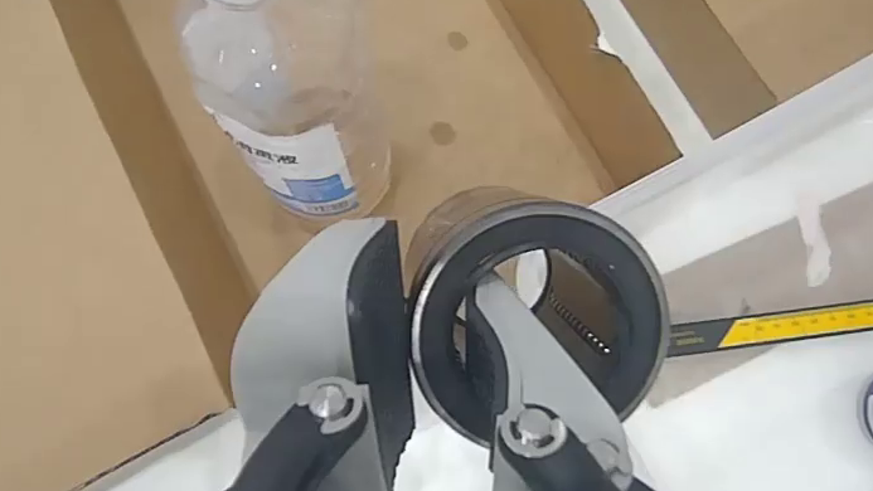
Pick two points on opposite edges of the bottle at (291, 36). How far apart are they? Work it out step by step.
Physical span ≈ 5.9 cm
Opposite edges: (184, 61), (362, 20)
Span in the image = √((362 − 184)² + (61 − 20)²) = 183 px
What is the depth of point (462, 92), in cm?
33.6
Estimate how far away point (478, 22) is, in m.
0.344
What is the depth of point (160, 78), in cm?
34.1
